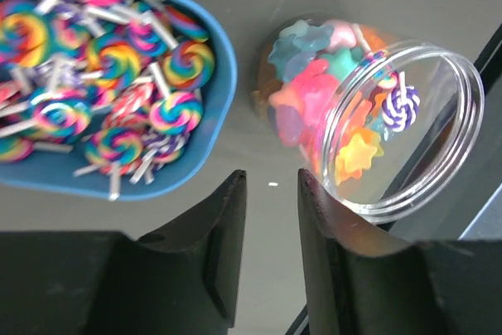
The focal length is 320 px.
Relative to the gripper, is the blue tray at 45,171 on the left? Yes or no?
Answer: yes
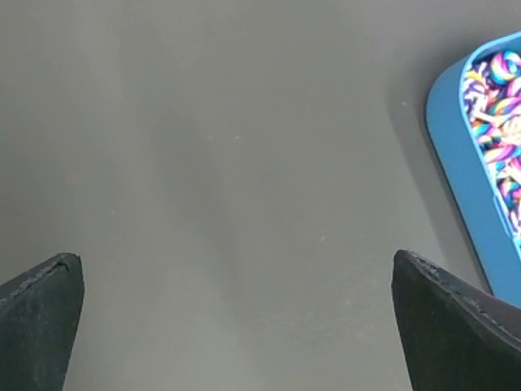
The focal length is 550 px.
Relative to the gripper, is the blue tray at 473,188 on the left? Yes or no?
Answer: no
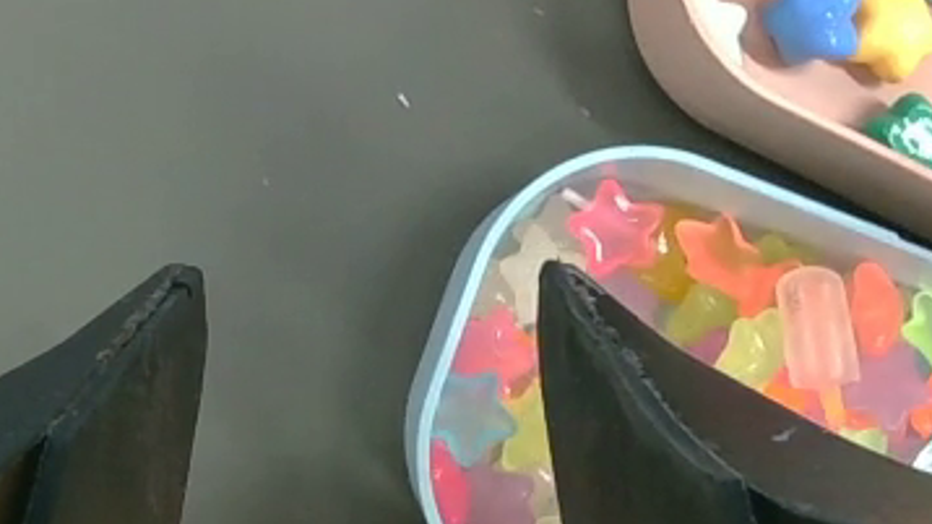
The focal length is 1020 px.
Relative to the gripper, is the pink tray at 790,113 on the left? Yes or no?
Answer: no
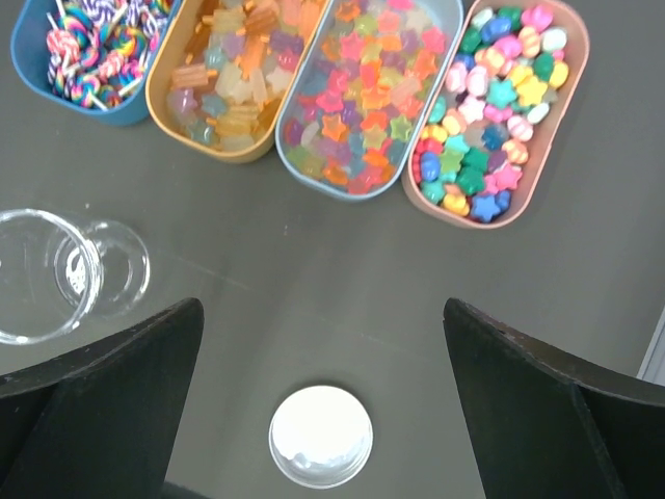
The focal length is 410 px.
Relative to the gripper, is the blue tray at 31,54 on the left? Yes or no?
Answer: yes
